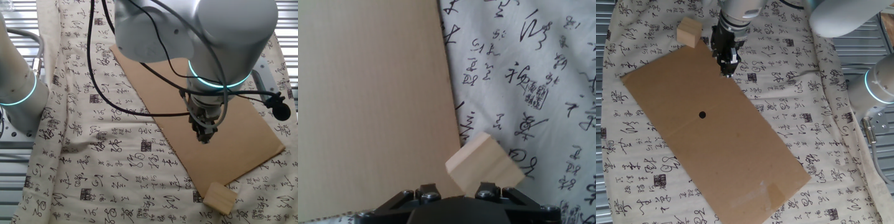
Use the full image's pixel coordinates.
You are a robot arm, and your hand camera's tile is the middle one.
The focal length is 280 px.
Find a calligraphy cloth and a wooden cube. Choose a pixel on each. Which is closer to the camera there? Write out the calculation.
Calligraphy cloth: pixel (561, 93), depth ~ 35.3 cm
Wooden cube: pixel (485, 163), depth ~ 29.5 cm
Comparison: 29.5 < 35.3
Answer: wooden cube
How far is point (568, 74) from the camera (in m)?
0.346
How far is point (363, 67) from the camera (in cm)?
34.8
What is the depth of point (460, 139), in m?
0.356
